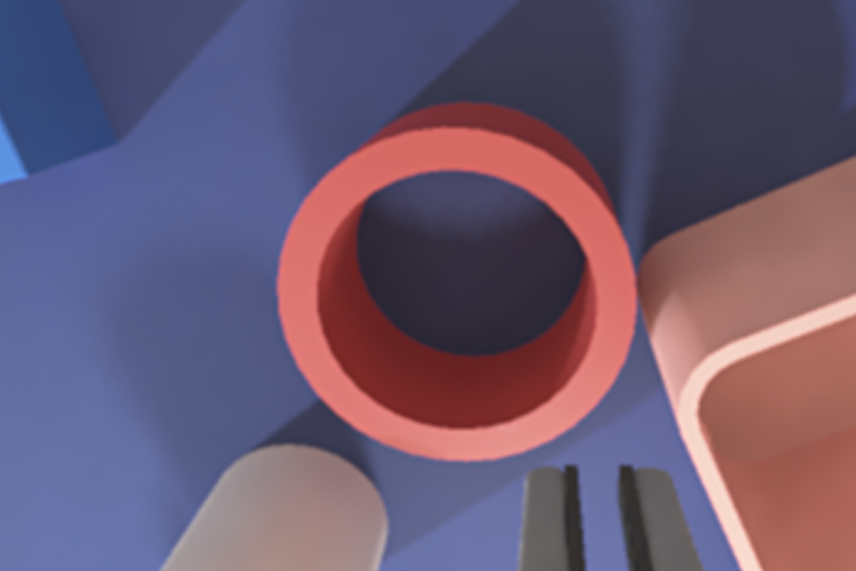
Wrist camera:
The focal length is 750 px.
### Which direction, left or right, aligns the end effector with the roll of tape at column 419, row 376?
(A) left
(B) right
(A) left

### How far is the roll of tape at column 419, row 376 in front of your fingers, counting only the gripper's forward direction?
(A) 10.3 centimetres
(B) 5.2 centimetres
(A) 10.3 centimetres

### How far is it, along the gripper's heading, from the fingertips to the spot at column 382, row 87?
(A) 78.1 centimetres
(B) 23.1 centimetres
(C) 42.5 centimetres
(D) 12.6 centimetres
(D) 12.6 centimetres

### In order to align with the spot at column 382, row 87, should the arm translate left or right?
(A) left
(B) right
(A) left

